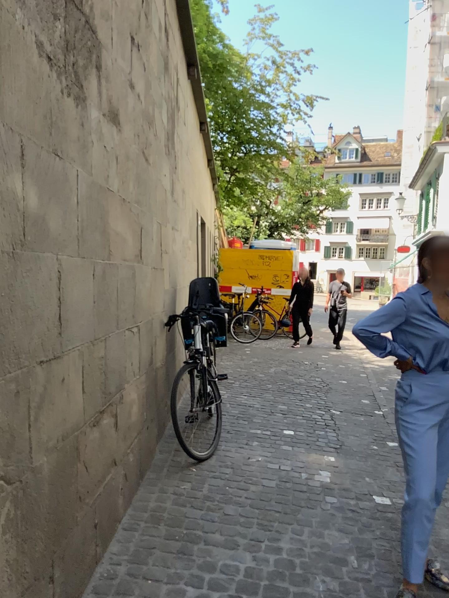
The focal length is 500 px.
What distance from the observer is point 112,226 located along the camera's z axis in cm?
246

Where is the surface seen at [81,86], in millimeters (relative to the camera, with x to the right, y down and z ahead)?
(-587, -862, 2029)

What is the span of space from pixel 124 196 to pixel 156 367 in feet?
5.48

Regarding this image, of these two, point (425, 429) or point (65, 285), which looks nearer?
point (65, 285)

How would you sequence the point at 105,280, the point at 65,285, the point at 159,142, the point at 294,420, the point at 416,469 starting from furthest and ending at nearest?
1. the point at 294,420
2. the point at 159,142
3. the point at 105,280
4. the point at 416,469
5. the point at 65,285

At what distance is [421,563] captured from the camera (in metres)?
2.12

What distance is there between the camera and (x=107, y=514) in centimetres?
238

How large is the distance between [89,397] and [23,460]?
601mm

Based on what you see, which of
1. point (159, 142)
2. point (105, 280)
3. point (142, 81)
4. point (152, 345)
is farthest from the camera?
point (159, 142)

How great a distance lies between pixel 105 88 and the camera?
2.37 meters

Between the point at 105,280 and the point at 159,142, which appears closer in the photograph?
the point at 105,280

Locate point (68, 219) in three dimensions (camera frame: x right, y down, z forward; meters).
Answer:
(-0.59, -0.29, 1.85)

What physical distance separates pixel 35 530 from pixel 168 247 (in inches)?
122

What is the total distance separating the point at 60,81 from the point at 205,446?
2798mm

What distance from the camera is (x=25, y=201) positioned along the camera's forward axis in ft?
4.93

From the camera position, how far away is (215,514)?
2.73m

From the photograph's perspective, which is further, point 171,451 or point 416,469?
point 171,451

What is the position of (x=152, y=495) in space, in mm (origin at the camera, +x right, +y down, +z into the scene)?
(-425, 1148, 2877)

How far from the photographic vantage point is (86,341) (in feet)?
6.76

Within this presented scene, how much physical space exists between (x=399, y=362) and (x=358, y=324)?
0.29m

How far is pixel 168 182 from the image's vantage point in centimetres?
448

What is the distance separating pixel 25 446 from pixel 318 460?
266cm

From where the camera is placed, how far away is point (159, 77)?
12.8 feet
